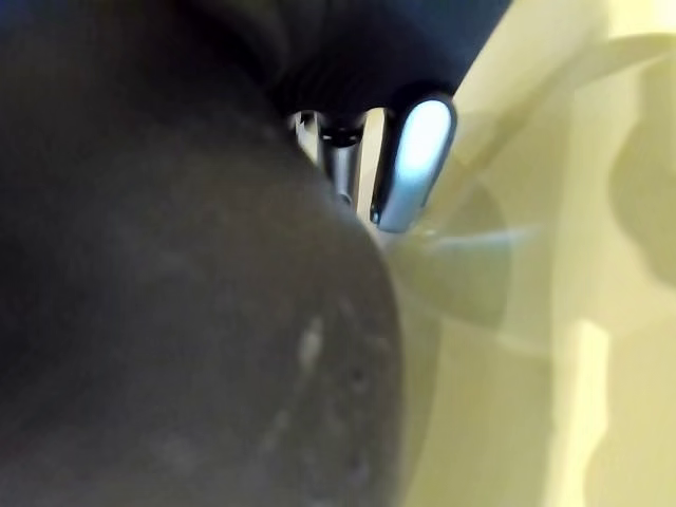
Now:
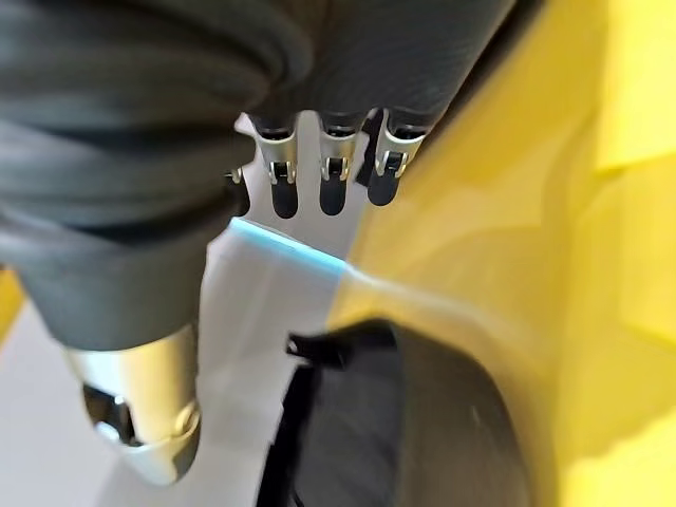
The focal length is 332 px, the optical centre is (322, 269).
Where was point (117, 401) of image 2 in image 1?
moved
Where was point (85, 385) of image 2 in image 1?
on the gripper
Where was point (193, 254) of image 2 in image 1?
on the gripper
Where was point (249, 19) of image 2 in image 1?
on the gripper
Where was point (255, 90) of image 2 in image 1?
on the gripper
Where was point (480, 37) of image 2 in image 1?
on the gripper
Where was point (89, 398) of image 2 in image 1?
on the gripper
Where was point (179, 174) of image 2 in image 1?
on the gripper
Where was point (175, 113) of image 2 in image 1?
on the gripper
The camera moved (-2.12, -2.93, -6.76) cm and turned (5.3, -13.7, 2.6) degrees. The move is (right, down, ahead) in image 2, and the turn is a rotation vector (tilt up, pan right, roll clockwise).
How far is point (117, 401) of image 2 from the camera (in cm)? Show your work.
In image 1: it moved, so can't triangulate
Depth by eye ≈ 7.6 cm
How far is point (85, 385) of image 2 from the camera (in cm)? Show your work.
In image 1: it moves with the camera, so can't triangulate
Depth by eye ≈ 7.5 cm
